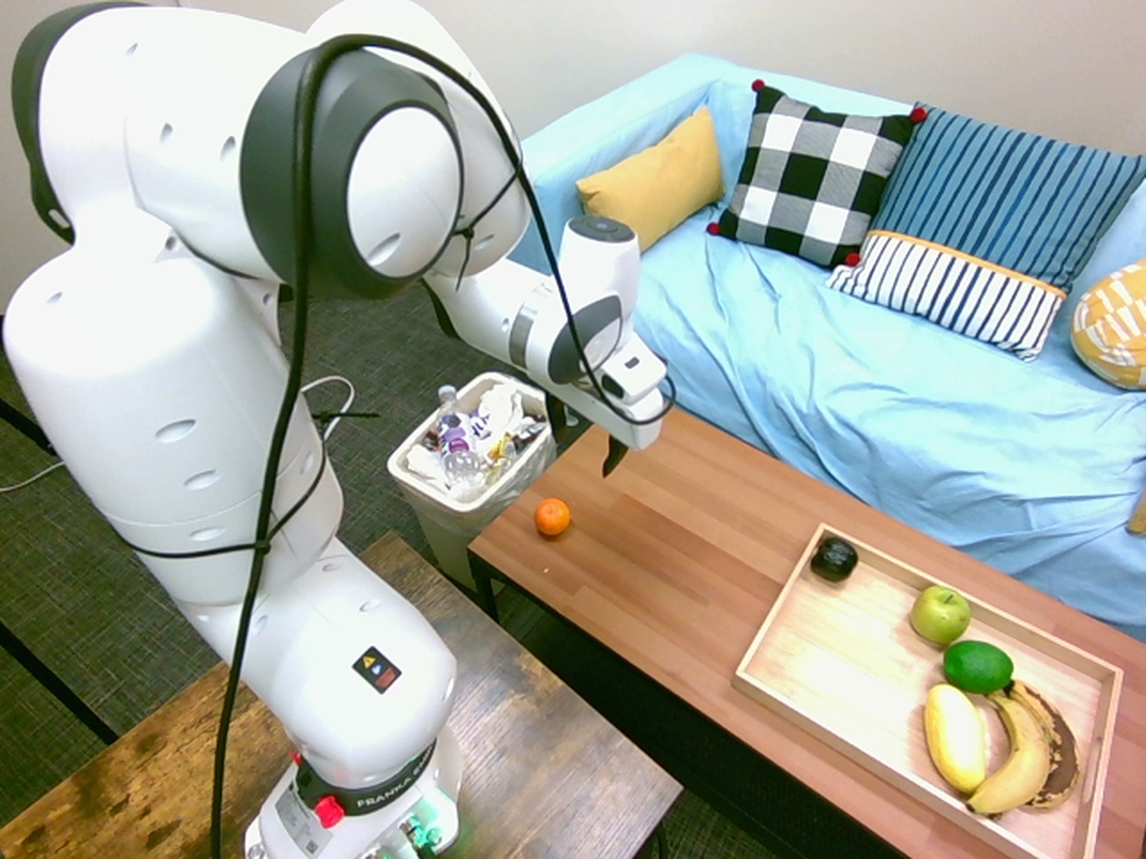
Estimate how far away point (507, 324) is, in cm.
69.8
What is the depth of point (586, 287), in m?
0.70
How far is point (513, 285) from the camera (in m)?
0.71
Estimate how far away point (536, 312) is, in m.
0.69
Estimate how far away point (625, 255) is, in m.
0.72
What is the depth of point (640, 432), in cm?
82.4
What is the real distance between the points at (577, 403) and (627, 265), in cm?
22.0
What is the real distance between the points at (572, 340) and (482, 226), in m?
0.22
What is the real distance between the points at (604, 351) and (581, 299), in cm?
6.4
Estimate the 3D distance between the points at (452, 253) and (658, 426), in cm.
42.1
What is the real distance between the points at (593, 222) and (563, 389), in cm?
23.3
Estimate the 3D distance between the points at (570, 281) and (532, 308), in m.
0.05
